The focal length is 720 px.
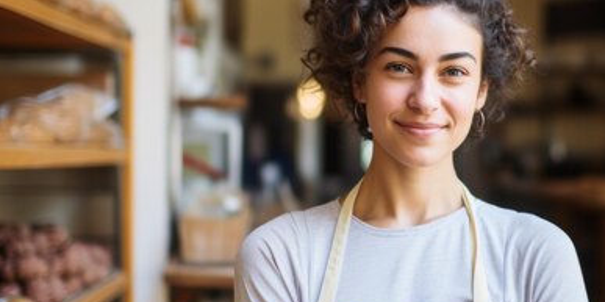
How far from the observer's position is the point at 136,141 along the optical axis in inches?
92.1

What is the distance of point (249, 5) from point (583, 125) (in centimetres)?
354

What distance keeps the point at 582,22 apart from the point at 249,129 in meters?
3.41

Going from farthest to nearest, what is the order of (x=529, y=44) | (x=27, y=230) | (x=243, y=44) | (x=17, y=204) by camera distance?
1. (x=243, y=44)
2. (x=17, y=204)
3. (x=27, y=230)
4. (x=529, y=44)

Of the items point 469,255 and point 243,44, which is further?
point 243,44

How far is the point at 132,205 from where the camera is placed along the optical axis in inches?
88.4

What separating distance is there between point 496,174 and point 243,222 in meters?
4.76

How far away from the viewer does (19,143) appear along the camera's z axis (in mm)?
1672

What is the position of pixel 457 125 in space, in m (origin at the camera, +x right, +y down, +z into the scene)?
(0.25, -0.04, 1.13)

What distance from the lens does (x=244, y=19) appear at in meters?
6.87

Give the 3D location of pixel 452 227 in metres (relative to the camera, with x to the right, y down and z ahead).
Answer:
(0.25, 0.13, 1.19)

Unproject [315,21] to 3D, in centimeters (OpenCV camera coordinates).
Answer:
(2, -24, 130)

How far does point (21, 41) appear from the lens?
2093 millimetres

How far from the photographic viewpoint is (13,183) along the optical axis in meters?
2.36

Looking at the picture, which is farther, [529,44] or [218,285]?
[218,285]

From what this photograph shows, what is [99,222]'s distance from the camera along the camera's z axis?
242 centimetres

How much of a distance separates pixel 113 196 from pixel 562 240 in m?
1.48

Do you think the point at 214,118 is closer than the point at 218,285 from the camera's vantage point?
No

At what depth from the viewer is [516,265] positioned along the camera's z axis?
114 cm

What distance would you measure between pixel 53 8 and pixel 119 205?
676mm

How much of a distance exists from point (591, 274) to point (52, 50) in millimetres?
3558

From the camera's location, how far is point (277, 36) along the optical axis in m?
7.01

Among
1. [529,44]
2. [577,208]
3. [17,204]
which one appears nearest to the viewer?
[529,44]
